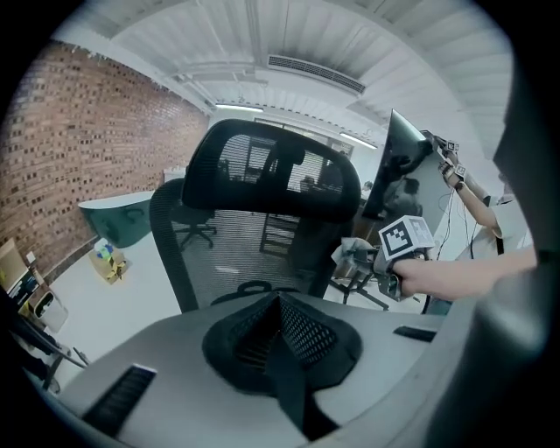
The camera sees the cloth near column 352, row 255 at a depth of 34.4 cm.
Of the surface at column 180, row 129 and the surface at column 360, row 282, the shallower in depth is the surface at column 360, row 282.
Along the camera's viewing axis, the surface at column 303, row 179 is 23.7 cm out.
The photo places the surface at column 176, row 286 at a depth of 23.5 cm.
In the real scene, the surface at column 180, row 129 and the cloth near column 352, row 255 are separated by 348.7 cm, point to point.
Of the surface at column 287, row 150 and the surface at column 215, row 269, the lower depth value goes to the surface at column 287, row 150.
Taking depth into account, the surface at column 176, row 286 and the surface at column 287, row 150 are 36.7 cm apart.
